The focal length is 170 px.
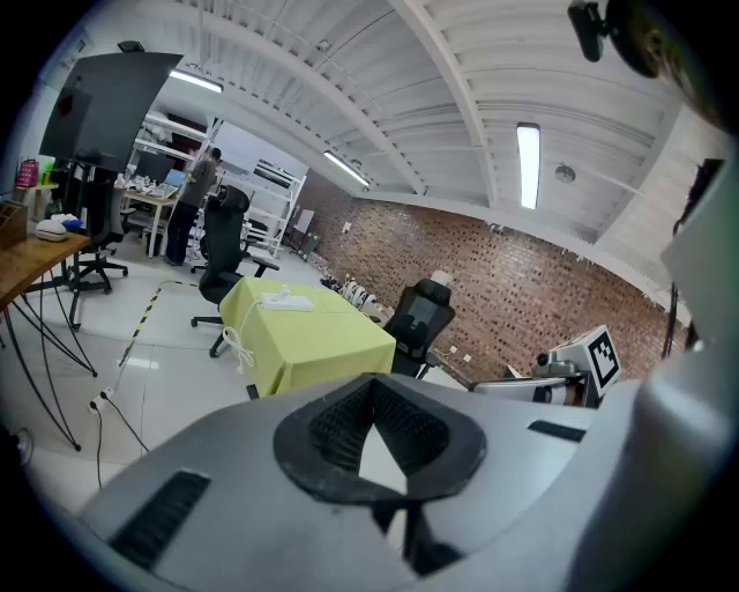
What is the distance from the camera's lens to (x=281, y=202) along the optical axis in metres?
4.06

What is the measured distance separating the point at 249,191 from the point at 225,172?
0.78 m

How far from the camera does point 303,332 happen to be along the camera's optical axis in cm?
58.3

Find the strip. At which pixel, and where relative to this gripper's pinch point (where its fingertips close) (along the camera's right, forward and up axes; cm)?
[286, 302], offset (-35.0, 55.9, 0.6)

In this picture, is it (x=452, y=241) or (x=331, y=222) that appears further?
(x=331, y=222)

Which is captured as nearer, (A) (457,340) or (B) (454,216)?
(A) (457,340)

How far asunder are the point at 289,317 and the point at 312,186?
8074 mm

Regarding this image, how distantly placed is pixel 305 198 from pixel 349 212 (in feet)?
12.35

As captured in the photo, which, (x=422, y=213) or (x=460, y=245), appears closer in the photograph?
(x=460, y=245)

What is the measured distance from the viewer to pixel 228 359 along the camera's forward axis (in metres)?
1.01

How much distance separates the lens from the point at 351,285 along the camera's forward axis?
3676mm

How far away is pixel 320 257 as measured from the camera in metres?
5.02

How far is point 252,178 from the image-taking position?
11.400ft

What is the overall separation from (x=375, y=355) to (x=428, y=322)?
846mm

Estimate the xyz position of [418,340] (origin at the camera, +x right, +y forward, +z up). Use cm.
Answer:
(41.8, 147.3, -43.8)

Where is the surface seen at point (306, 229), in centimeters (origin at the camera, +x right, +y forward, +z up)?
(-223.6, 566.3, 213.1)

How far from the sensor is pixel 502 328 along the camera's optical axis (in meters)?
2.08

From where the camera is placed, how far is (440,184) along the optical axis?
9.548ft
